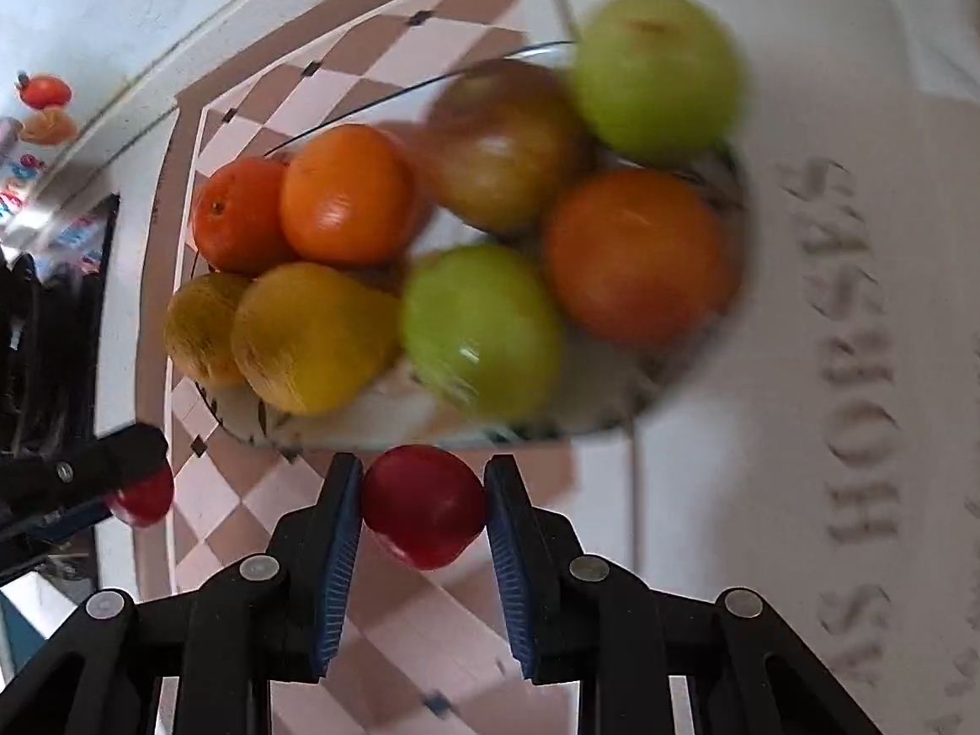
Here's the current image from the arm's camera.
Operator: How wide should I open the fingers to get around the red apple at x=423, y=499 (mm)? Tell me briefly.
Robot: The red apple at x=423, y=499 measures 29 millimetres across.
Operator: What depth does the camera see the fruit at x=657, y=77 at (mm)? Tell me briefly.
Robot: The fruit at x=657, y=77 sits 115 millimetres from the camera.
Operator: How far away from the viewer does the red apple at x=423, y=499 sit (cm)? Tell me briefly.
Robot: Measured from the camera, the red apple at x=423, y=499 is 11.1 centimetres away.
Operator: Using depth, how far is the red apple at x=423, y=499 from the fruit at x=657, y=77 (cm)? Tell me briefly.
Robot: The Euclidean distance from the red apple at x=423, y=499 to the fruit at x=657, y=77 measures 12.1 centimetres.
